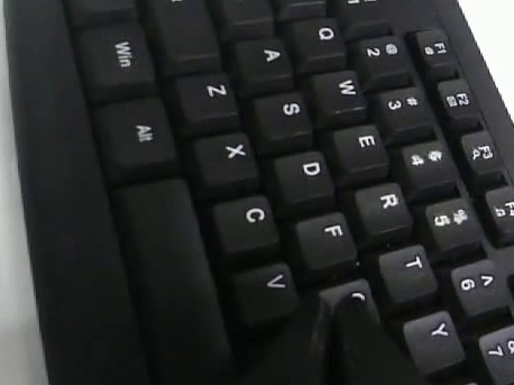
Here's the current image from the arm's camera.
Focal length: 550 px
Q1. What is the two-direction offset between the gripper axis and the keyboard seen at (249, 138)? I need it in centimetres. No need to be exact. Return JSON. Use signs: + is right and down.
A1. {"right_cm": -2, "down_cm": -4}

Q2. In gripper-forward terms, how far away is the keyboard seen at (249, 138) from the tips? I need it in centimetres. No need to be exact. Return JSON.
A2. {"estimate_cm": 5}

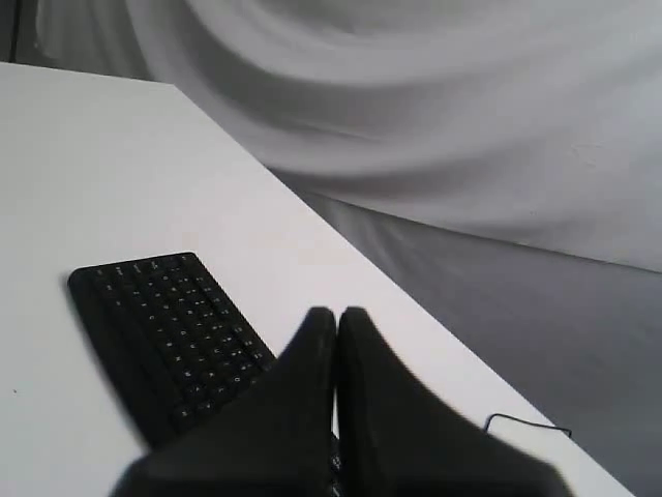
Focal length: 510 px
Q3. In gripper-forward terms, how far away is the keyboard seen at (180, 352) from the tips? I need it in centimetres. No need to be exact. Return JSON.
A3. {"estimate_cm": 31}

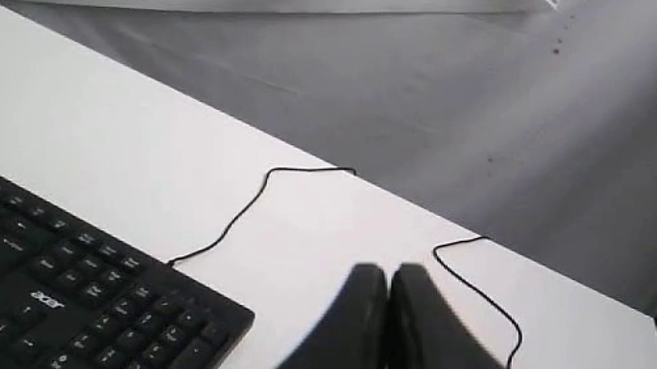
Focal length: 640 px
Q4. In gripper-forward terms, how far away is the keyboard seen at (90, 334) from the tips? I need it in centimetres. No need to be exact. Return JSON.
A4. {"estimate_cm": 24}

